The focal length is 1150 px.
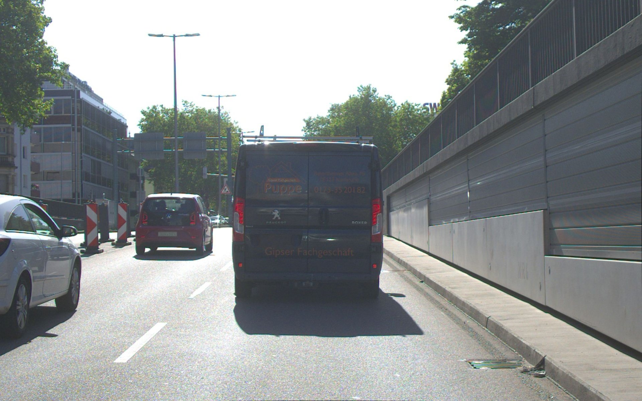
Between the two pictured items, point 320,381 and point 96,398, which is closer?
point 96,398

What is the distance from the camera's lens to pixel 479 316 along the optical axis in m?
13.5

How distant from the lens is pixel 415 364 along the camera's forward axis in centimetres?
1001

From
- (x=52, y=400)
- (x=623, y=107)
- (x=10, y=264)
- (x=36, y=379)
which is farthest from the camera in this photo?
(x=10, y=264)

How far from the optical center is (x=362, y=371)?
9629 millimetres

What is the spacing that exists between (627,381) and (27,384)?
448cm

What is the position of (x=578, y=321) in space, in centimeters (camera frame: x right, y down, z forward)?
(263, 126, 1158)

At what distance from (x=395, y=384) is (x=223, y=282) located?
10.1 m

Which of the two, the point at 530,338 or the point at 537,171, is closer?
the point at 530,338

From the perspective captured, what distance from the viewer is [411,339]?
11.6 m

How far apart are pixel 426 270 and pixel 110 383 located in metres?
12.0

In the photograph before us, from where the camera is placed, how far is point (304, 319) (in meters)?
13.4

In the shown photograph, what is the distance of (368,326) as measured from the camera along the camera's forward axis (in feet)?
42.1

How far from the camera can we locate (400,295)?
16720 mm

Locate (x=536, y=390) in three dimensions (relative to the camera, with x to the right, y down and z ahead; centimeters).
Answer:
(165, 146, 868)

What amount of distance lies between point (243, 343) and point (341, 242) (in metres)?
3.80

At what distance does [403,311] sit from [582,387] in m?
6.21

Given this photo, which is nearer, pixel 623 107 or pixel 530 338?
pixel 623 107

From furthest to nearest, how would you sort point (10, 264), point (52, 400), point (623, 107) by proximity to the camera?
point (10, 264)
point (623, 107)
point (52, 400)

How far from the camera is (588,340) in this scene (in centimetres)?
1049

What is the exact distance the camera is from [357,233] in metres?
14.8

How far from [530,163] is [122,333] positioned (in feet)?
17.5

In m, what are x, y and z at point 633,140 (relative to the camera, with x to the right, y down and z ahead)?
(2.58, -0.46, 9.39)
